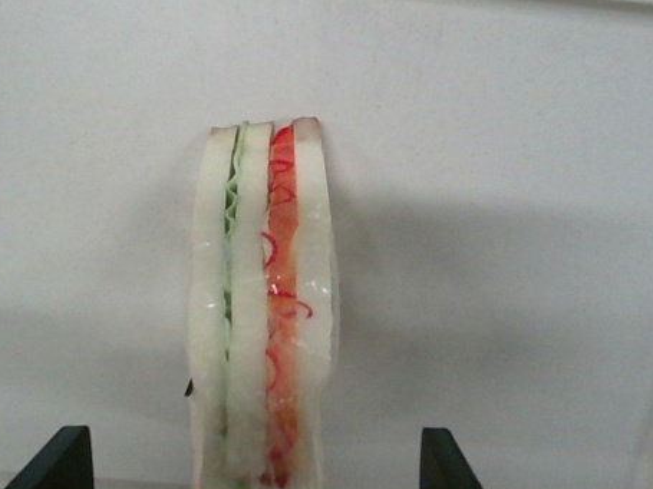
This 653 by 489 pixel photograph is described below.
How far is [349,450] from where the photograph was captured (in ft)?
0.91

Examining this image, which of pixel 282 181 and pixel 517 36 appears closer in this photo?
pixel 282 181

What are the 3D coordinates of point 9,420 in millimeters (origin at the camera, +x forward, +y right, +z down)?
(266, -158, 88)

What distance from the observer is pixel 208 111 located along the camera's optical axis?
232mm

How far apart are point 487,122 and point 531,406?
140 mm

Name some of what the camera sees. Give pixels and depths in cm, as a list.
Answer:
- cream tray (527, 164): 24.4 cm
- sandwich (266, 321): 17.5 cm

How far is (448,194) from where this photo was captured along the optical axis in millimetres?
246

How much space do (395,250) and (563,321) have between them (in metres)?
0.09

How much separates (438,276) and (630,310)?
3.66 inches

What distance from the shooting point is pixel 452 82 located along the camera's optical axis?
0.767 ft

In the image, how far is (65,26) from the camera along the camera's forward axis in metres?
0.22

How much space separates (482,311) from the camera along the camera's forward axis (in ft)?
0.86

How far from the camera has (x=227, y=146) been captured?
21.6cm

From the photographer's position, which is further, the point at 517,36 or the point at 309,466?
the point at 517,36

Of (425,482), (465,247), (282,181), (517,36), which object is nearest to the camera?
(425,482)

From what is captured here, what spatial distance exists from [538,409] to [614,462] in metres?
0.05

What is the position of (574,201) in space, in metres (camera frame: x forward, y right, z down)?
(0.249, 0.109, -0.019)

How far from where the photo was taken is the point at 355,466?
28.1cm
